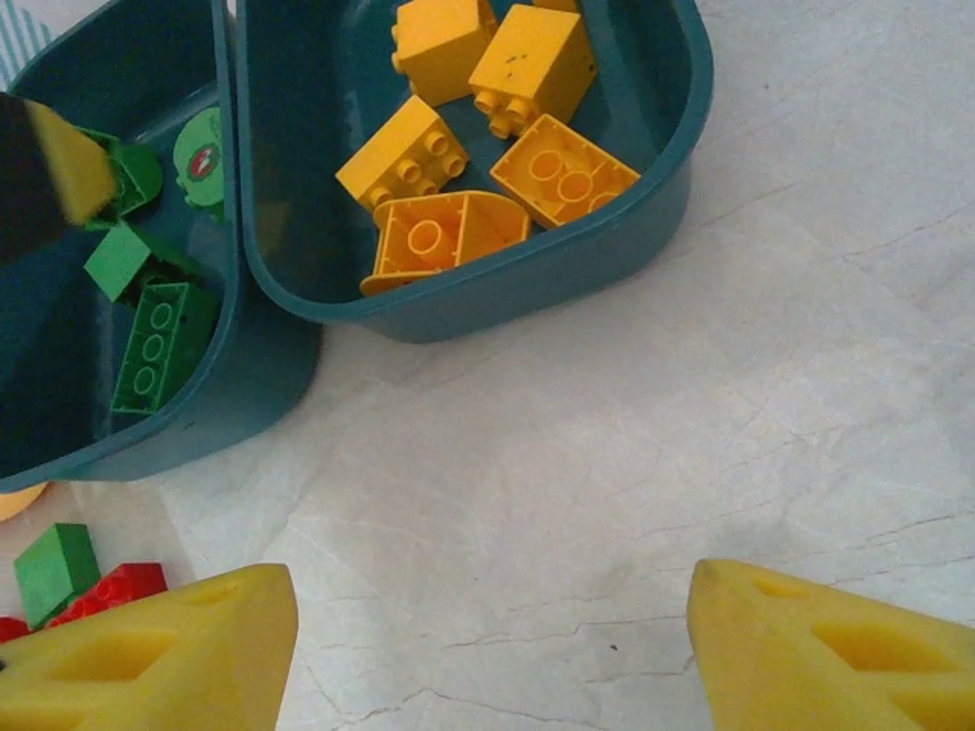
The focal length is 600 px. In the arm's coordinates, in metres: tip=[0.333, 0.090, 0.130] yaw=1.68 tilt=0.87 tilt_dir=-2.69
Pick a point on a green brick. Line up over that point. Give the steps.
Green brick: pixel (55, 570)
Going straight down, the gripper lands at: (623, 585)
Offset right in the image: about -0.262 m
Offset up in the image: about 0.008 m
Image right, in the arm's axes = (cos(yaw), sin(yaw)) = (cos(1.68), sin(1.68)) = (-0.109, 0.994)
Image up, in the arm's axes = (-sin(yaw), cos(yaw)) = (-0.994, -0.109)
Move = offset right * image right + offset up * image up = -0.262 * (-0.109, 0.994) + 0.008 * (-0.994, -0.109) = (0.021, -0.261) m
New position = tip + move = (0.333, 0.090) + (0.021, -0.261) = (0.354, -0.171) m
Distance to move = sqrt(0.021^2 + (-0.261)^2) = 0.262 m
Already lined up (within 0.02 m)? 0.262 >= 0.02, so no
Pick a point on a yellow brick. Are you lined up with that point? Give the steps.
Yellow brick: pixel (537, 69)
Going straight down, the gripper lands at: (623, 585)
Offset right in the image: about -0.009 m
Offset up in the image: about 0.184 m
Image right, in the arm's axes = (cos(yaw), sin(yaw)) = (cos(1.68), sin(1.68)) = (-0.109, 0.994)
Image up, in the arm's axes = (-sin(yaw), cos(yaw)) = (-0.994, -0.109)
Move = offset right * image right + offset up * image up = -0.009 * (-0.109, 0.994) + 0.184 * (-0.994, -0.109) = (-0.182, -0.029) m
New position = tip + move = (0.333, 0.090) + (-0.182, -0.029) = (0.151, 0.061) m
Distance to move = sqrt((-0.182)^2 + (-0.029)^2) = 0.184 m
Lined up (within 0.02 m)? 0.184 >= 0.02, so no
